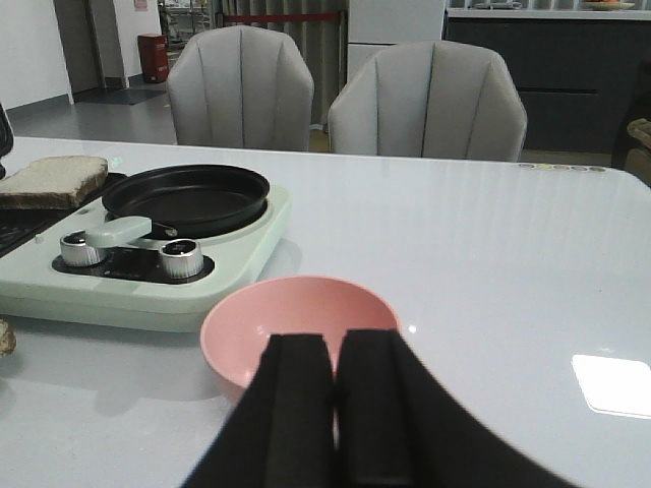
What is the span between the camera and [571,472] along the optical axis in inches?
11.91

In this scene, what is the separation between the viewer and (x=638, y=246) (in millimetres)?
576

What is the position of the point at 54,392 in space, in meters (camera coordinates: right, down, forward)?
(-0.191, 0.114, 0.360)

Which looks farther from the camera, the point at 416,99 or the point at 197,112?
the point at 197,112

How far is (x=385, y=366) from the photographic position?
0.316 feet

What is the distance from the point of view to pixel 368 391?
0.09 metres

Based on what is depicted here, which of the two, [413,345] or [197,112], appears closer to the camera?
[413,345]

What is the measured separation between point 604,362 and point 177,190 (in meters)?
0.45

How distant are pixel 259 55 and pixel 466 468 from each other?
1.78 meters

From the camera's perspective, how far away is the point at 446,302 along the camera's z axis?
46.8 centimetres

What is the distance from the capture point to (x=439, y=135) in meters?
1.28

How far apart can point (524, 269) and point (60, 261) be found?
439 mm

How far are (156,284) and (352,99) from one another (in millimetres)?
974

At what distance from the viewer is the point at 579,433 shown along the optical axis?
32.9cm

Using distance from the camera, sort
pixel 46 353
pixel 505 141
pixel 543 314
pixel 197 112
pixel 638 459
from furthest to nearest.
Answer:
pixel 197 112 → pixel 505 141 → pixel 543 314 → pixel 46 353 → pixel 638 459

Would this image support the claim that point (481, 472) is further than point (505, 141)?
No

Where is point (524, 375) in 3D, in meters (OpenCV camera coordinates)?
(0.151, 0.108, 0.379)

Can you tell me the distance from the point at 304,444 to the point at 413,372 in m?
0.03

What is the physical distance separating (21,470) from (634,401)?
40.4 centimetres

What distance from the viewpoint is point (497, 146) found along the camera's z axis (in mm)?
1177

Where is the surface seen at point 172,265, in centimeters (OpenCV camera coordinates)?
(-11.5, 2.6, 38.5)

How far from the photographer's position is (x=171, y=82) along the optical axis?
1630 mm

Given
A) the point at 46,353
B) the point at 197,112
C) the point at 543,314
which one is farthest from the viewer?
the point at 197,112
